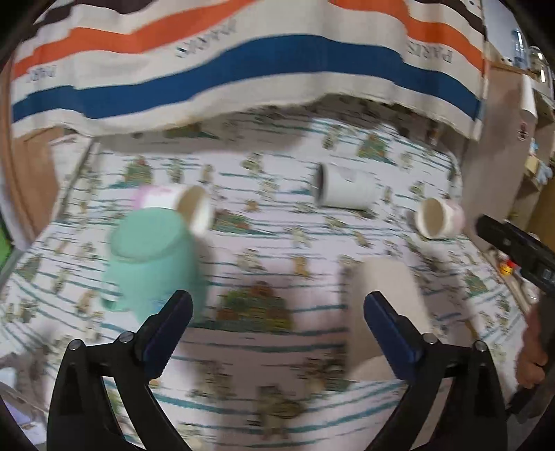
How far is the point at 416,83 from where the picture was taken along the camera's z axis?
31.6cm

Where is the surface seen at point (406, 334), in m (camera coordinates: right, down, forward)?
(0.054, 0.042, 0.069)

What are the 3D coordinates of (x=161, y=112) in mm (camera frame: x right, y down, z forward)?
(-186, -193, 269)

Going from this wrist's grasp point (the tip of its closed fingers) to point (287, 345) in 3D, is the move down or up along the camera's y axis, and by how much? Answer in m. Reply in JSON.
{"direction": "down", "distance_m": 0.069}

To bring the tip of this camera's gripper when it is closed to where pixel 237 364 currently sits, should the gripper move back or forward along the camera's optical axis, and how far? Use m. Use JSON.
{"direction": "forward", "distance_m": 0.025}

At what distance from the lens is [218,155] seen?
38.2 centimetres

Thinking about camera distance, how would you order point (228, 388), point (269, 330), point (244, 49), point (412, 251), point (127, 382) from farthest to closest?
point (412, 251) > point (244, 49) > point (269, 330) > point (228, 388) > point (127, 382)

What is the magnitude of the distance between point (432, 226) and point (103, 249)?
0.583 meters

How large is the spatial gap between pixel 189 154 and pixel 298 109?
0.834ft

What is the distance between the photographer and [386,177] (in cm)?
43.0

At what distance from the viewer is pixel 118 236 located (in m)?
0.138

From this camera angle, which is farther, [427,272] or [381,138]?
[381,138]

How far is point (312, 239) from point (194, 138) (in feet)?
0.946

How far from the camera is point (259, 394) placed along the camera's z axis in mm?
136

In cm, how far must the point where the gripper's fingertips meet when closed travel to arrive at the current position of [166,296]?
8.7

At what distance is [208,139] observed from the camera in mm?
366

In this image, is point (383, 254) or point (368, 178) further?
point (368, 178)

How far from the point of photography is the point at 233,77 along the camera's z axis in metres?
0.233

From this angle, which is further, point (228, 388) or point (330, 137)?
point (330, 137)

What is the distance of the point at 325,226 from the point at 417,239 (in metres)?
0.192

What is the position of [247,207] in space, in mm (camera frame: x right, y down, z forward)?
(-50, -42, 363)

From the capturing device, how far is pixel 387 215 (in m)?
0.407

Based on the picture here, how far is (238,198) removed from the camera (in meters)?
0.384

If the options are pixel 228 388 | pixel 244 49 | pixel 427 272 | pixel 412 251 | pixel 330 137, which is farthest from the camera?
pixel 330 137

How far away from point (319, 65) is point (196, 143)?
0.859ft

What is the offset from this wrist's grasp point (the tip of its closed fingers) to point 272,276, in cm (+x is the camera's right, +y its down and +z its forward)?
(-0.5, 1.7, 11.4)

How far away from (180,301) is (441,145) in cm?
68.1
